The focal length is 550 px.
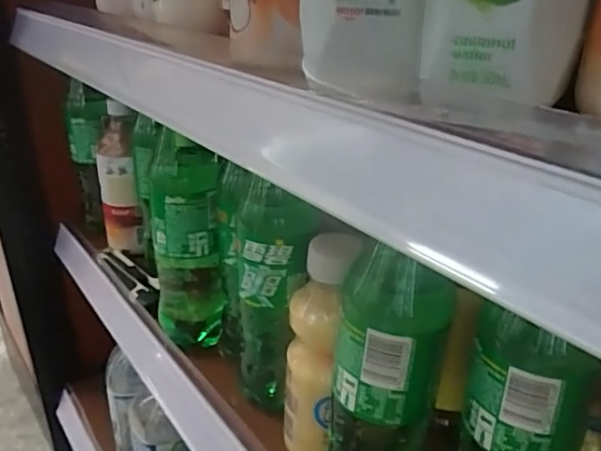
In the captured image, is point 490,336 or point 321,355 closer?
point 490,336

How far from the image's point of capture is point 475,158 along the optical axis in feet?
0.550

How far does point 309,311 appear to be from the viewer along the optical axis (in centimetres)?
35.4

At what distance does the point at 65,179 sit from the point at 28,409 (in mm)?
578

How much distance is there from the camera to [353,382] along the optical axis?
11.75 inches

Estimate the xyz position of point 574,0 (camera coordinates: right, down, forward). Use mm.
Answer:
(94, -77, 190)

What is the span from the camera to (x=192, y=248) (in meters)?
0.469

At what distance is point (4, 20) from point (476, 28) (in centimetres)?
67.9

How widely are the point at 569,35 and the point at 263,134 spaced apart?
12.8cm

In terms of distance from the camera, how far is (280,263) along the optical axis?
0.382m

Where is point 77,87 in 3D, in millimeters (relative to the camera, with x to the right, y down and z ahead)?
(-269, -167, 671)

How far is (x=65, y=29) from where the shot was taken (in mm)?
518

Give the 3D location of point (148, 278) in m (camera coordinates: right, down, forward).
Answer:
(-0.168, 0.058, 0.613)

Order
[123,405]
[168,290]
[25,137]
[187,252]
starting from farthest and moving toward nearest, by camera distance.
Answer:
1. [25,137]
2. [123,405]
3. [168,290]
4. [187,252]

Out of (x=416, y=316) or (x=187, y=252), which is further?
(x=187, y=252)

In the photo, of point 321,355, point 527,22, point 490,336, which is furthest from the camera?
point 321,355

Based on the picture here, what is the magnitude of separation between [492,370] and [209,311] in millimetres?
337

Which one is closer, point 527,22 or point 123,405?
point 527,22

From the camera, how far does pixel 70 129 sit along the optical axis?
700 millimetres

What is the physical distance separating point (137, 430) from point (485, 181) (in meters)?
0.533

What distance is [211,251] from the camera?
48.1 centimetres

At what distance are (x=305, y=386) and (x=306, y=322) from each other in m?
0.050

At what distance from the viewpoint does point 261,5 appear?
0.933 ft
